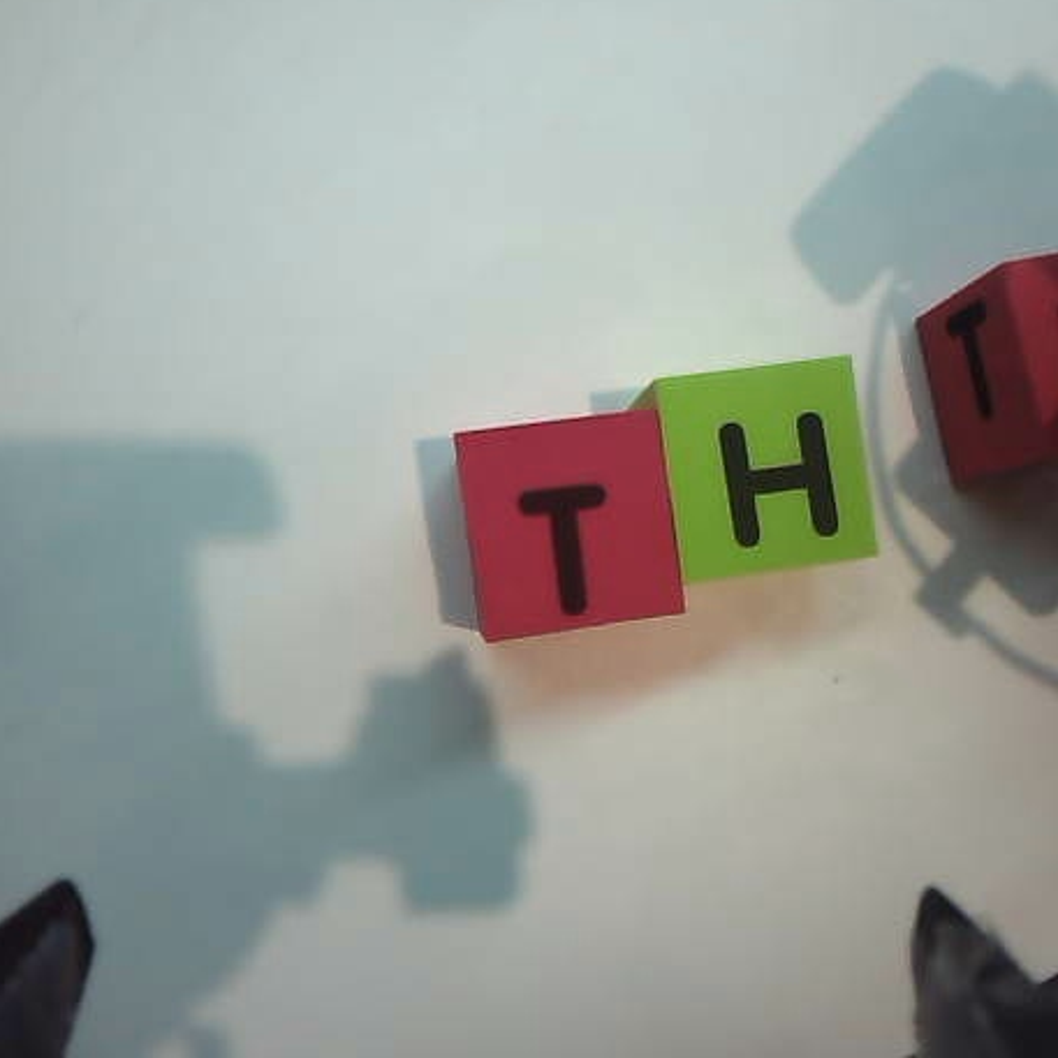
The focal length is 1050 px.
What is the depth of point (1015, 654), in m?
0.314
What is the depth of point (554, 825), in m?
0.295
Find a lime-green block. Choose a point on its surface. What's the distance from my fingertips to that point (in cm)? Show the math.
Where the fingertips would meet: at (495, 926), depth ≈ 9.5 cm
Lime-green block: at (781, 422), depth ≈ 25.9 cm
Forward = object depth − fingertip depth = 25.9 − 9.5 = 16.4 cm
Right of the fingertips ≈ 5.4 cm
Down from the fingertips ≈ -5.8 cm
Straight-line distance = √(forward² + right² + down²) = √(16.4² + 5.4² + (-5.8)²) = 18.2 cm
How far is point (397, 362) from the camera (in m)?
0.299
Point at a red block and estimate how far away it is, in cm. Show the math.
Position in the image: (570, 535)
Edge pixels: (555, 421), (584, 625)
Apparent span = √((584 − 555)² + (625 − 421)²) = 206 px
True span ≈ 4.9 cm
Distance from the camera = focal length × true span ÷ apparent span = 1050 × 4.9 ÷ 206 = 25.0 cm
